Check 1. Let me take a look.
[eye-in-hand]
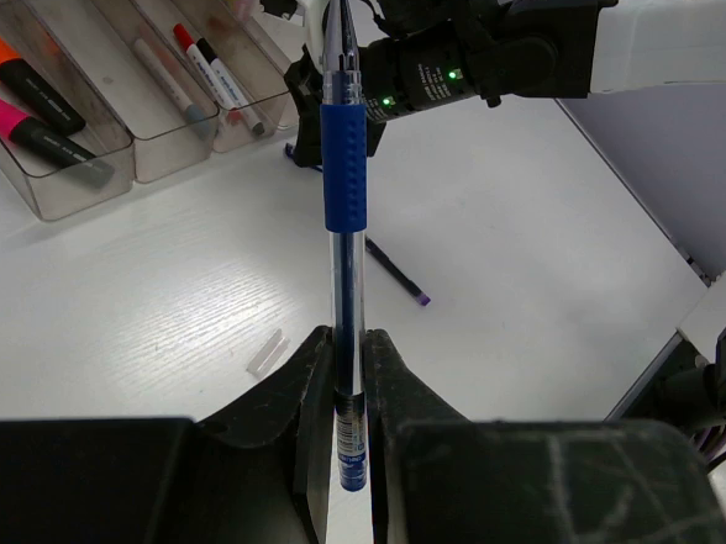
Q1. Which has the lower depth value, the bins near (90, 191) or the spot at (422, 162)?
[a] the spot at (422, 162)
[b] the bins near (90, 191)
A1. b

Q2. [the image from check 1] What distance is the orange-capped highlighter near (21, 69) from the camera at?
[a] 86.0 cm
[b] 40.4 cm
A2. b

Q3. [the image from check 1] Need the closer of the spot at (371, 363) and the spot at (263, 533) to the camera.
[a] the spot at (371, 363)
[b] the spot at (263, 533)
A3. b

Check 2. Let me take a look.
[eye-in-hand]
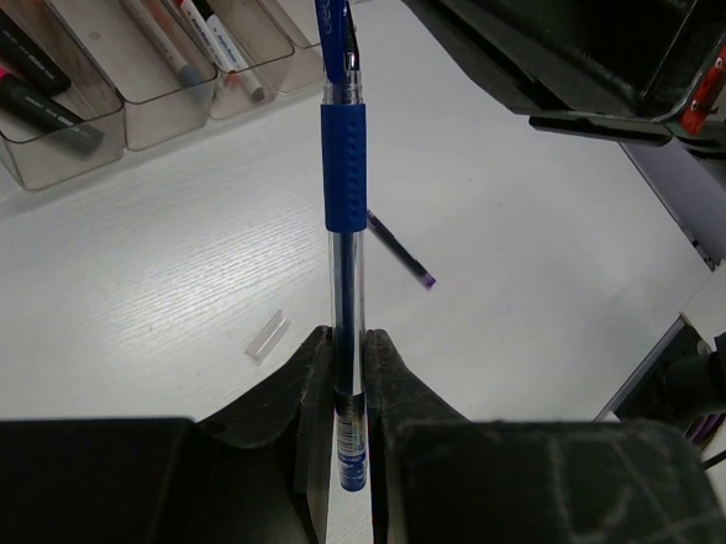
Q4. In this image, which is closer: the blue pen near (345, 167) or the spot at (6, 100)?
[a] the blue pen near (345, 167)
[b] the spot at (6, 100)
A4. a

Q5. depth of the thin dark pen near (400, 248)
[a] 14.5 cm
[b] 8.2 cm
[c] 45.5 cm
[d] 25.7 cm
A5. c

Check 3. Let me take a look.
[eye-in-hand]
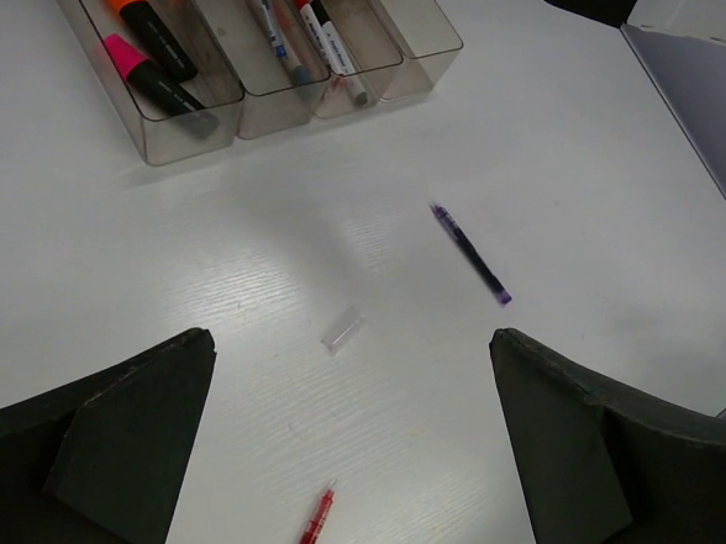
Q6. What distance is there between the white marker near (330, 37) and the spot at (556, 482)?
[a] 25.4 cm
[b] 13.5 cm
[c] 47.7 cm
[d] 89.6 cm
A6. c

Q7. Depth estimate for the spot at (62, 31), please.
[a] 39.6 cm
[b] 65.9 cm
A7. a

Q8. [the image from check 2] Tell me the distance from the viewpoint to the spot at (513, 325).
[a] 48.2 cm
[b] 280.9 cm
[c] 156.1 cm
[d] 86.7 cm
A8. a

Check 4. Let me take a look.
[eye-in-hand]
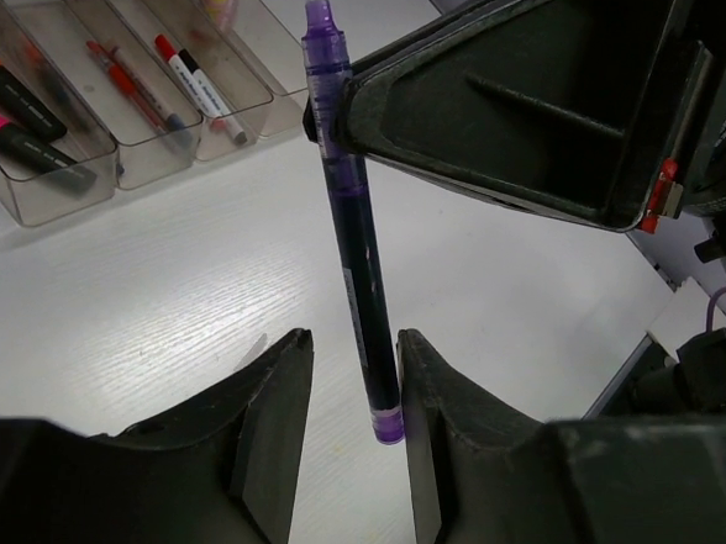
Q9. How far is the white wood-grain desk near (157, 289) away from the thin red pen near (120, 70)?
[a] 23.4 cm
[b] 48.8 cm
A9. a

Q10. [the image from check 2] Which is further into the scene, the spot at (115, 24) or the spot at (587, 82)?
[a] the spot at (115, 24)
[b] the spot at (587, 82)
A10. a

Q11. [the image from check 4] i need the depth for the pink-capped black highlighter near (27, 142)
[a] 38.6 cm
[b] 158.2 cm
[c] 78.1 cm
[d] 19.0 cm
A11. a

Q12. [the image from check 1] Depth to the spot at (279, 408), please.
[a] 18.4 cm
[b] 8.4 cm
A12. b

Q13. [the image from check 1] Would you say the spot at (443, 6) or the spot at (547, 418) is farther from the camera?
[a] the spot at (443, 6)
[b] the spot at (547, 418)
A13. b

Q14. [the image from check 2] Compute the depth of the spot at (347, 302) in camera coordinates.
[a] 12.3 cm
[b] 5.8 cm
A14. a

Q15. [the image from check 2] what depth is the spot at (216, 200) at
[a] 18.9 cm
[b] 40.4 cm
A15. b

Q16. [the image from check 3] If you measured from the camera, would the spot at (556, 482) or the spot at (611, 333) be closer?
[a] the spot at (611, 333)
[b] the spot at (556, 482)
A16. b

